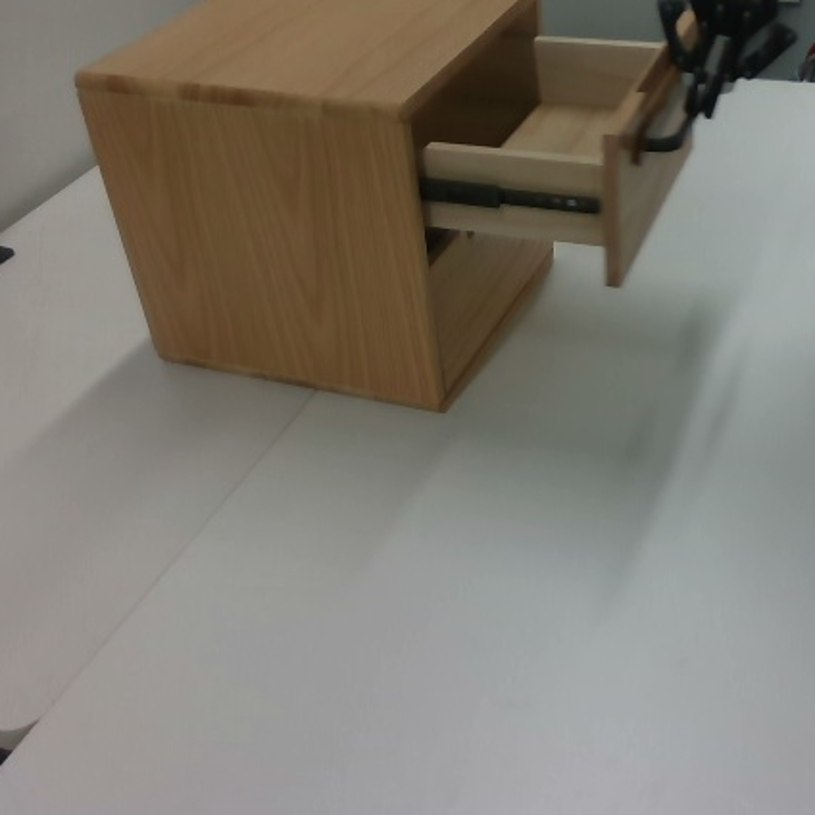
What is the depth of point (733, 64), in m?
1.08
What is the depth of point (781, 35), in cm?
106.5
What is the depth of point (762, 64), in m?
1.07
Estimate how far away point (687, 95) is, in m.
1.10
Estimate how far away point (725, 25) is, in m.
1.06
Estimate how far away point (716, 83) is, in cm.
108.7
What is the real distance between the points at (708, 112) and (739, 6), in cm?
9.9
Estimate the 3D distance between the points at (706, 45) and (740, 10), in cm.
4.2
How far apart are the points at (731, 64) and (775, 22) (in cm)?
5.3
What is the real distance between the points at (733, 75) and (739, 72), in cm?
0.8
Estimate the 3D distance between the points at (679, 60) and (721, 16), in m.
0.05
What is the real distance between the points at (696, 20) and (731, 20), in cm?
3.1
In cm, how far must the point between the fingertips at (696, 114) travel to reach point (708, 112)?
1.5
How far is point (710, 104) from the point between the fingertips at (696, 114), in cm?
2.0
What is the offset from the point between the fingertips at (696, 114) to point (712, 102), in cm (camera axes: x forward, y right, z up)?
-1.7, 1.2, 0.7
